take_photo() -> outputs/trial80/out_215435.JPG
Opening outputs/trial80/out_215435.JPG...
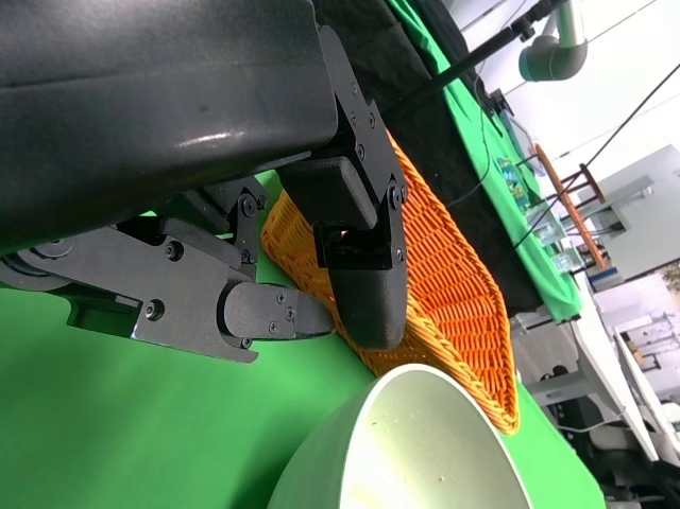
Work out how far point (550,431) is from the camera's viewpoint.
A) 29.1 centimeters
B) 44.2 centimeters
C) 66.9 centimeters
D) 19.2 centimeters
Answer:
C
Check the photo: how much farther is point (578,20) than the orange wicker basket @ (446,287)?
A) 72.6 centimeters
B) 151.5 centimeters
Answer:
A
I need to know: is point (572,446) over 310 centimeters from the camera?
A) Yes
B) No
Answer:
B
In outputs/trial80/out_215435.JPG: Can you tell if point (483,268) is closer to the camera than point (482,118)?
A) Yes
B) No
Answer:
A
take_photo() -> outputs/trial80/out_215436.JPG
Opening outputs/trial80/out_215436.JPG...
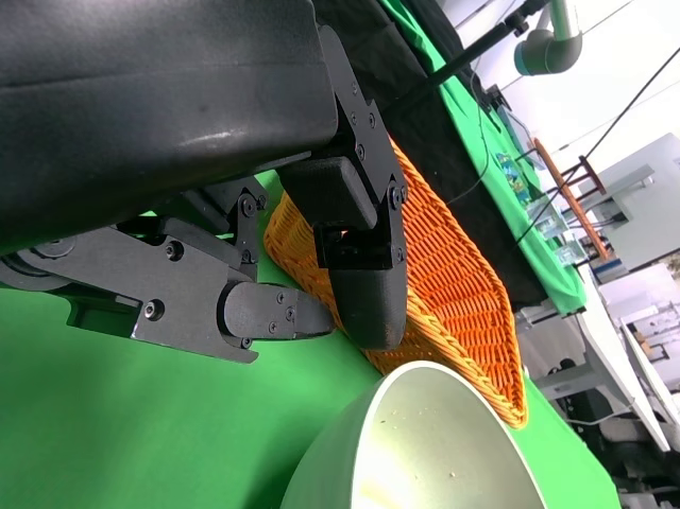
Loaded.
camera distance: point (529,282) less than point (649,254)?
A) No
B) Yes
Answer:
B
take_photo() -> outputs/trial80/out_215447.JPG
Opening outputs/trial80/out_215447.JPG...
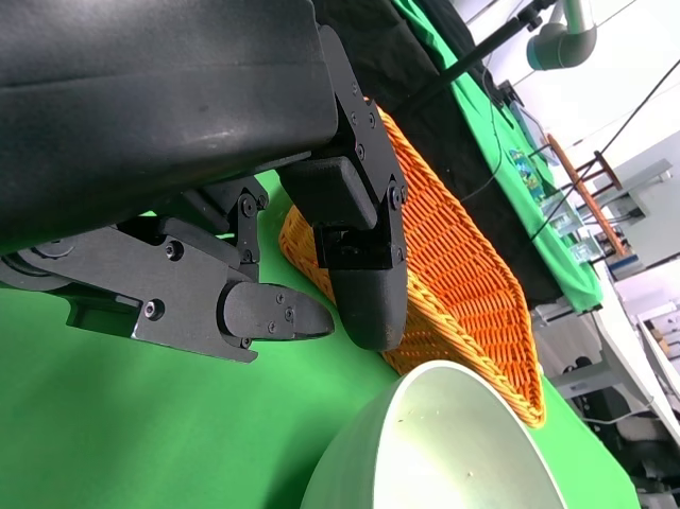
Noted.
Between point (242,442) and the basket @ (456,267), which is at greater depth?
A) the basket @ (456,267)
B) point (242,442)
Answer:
A
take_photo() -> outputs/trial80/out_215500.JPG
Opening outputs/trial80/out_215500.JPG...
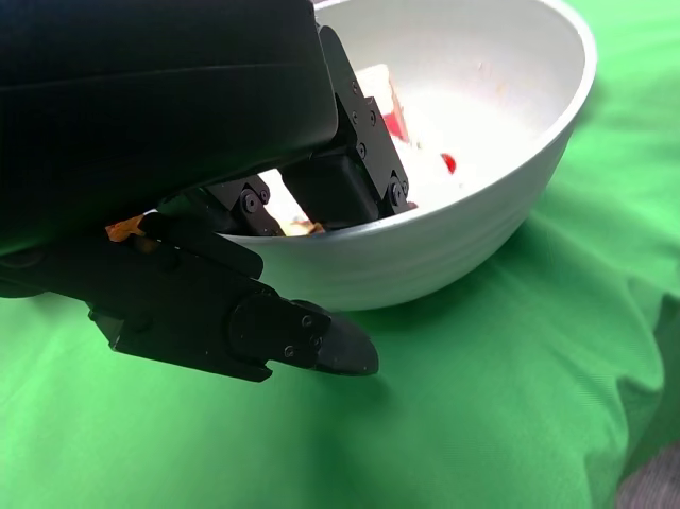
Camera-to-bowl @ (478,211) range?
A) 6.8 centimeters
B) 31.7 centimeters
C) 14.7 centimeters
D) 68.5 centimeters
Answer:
C
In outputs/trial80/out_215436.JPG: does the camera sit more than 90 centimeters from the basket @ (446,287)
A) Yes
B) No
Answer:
B
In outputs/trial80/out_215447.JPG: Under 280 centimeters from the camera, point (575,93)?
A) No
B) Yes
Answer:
B
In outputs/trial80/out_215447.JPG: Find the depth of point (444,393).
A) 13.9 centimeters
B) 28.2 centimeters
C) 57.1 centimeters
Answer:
B
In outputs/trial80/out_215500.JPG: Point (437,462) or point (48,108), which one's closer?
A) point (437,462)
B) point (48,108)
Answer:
B
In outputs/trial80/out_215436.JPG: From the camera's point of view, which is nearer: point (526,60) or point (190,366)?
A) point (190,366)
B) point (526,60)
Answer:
A
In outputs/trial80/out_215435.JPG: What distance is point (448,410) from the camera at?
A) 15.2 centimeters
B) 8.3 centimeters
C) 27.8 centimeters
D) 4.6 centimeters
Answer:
C
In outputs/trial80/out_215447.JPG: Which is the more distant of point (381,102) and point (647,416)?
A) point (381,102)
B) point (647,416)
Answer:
B
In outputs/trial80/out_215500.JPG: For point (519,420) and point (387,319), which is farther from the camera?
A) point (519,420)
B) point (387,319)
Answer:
B
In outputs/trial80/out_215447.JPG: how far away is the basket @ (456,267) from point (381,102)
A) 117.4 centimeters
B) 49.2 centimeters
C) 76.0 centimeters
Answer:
B
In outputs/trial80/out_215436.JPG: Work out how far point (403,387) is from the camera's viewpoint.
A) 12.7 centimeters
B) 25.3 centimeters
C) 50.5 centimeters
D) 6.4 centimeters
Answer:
B
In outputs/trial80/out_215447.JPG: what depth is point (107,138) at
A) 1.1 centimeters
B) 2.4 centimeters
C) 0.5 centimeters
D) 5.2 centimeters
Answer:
D
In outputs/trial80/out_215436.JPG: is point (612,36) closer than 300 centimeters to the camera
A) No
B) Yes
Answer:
B
